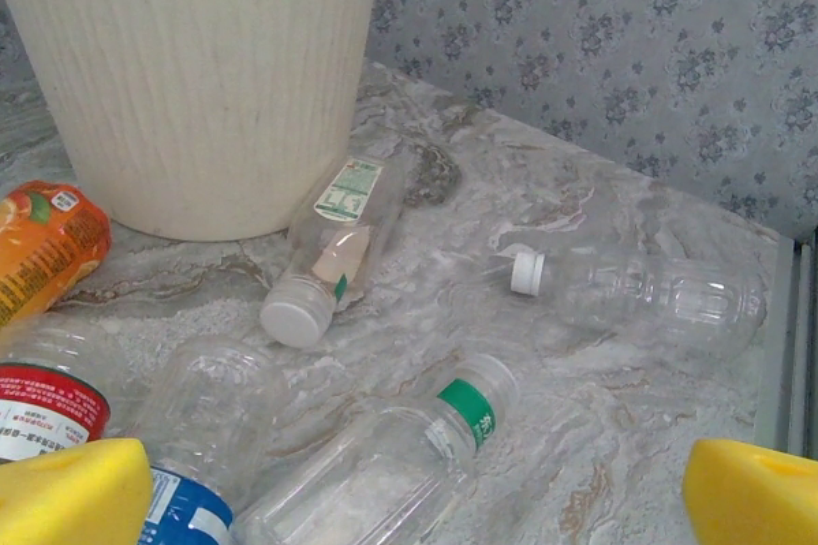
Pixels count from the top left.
Would the left arm have the shorter reach to the red-labelled bottle located at (26, 411), if arms stood at the photo's left and right edges? yes
A puck slides from the orange bottle located at (21, 260) horizontally toward the left border of the image. Will it go over the image's central vertical line? no
